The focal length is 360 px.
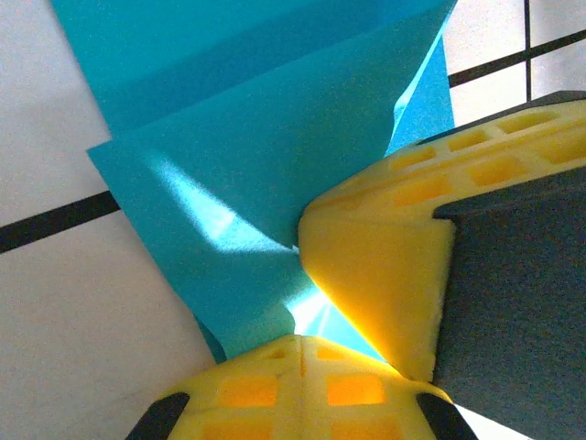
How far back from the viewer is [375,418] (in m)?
0.059

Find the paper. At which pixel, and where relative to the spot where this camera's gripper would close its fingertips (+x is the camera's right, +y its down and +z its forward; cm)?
(256,165), offset (-0.9, -4.6, -1.8)

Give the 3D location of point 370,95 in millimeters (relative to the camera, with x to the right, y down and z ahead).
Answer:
(19, -30, 86)

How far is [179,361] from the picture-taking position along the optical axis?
0.253ft

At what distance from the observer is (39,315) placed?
0.062 meters

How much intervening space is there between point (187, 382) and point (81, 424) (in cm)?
2.1

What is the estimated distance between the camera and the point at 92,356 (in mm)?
67

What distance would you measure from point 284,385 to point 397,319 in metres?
0.024

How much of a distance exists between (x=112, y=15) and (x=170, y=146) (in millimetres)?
23

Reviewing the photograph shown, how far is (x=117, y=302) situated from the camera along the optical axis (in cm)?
6.8

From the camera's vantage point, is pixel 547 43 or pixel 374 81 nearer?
pixel 374 81

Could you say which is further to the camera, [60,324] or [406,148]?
[406,148]

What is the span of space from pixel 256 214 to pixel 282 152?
1.4cm

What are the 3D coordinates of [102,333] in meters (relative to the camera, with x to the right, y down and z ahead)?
(-0.036, 0.021, 0.068)

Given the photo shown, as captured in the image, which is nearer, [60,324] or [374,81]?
[60,324]

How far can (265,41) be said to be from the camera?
0.077 meters

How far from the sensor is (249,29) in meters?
0.075

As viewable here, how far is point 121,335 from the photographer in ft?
0.229
